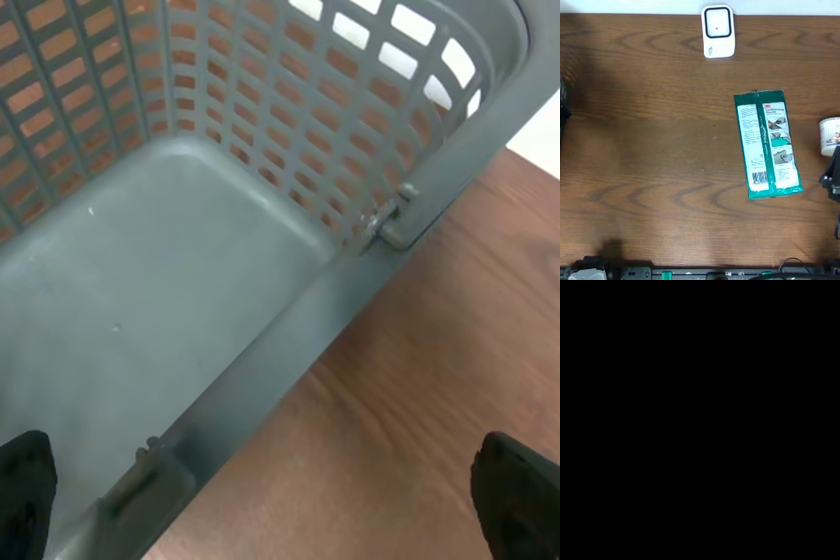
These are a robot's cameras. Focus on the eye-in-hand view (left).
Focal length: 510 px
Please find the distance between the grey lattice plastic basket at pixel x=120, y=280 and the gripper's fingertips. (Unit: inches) The separation between the fingertips and the grey lattice plastic basket at pixel x=120, y=280 measures 13.7 in.
